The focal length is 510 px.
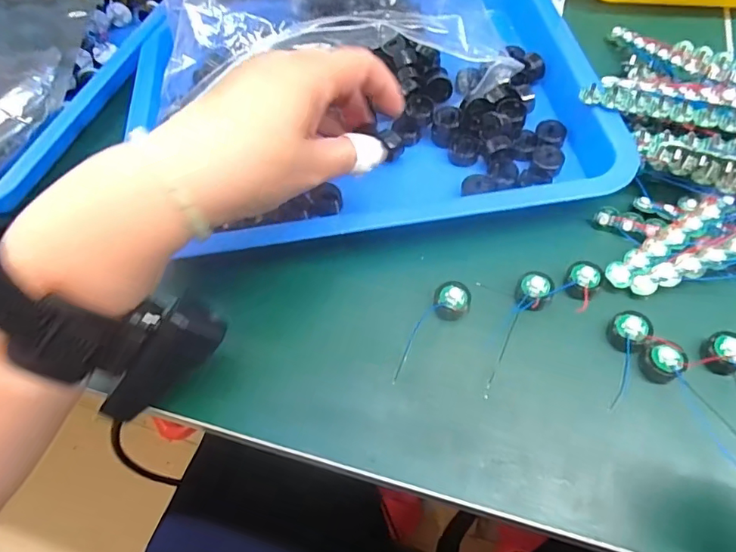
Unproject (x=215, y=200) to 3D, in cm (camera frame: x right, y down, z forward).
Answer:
(-6.7, -3.3, 22.4)

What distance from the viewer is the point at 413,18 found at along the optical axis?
13.33 inches

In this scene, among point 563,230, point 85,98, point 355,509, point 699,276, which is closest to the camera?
point 699,276

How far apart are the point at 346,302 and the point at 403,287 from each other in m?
0.04

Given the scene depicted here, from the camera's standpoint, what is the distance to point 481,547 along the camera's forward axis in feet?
2.84

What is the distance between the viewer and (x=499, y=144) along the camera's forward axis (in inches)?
13.42

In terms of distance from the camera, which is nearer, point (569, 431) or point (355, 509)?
point (569, 431)

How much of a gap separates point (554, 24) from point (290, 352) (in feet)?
1.04

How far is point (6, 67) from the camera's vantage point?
15.57 inches

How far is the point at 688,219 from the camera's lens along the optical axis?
30.5 centimetres

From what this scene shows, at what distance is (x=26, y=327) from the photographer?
207 mm

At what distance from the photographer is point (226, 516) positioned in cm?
46.5

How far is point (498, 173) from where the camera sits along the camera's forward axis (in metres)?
0.34

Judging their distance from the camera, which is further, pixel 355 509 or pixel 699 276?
pixel 355 509

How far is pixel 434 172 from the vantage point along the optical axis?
0.35m

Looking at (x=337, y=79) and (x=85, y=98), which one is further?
(x=85, y=98)

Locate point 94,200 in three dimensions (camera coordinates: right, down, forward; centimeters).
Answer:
(-11.1, -3.1, 20.7)

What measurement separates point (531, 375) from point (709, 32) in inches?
13.78

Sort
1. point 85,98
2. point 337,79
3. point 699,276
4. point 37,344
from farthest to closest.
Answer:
1. point 85,98
2. point 699,276
3. point 337,79
4. point 37,344

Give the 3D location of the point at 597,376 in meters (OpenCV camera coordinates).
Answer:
(0.125, 0.055, 0.278)

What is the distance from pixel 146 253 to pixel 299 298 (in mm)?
123

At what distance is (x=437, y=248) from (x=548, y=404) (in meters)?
0.12

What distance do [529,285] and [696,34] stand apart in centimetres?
30.0
